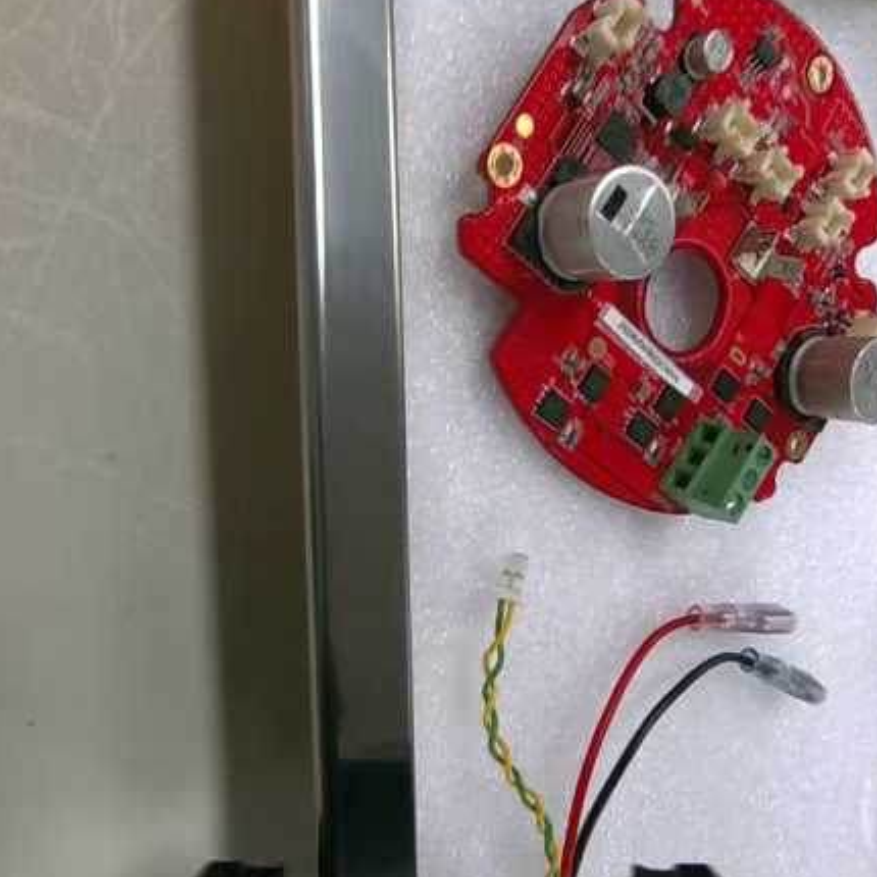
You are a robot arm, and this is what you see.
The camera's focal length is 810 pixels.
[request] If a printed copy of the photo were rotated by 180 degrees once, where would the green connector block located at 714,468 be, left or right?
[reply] left
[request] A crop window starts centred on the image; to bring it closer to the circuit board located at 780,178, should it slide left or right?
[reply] right
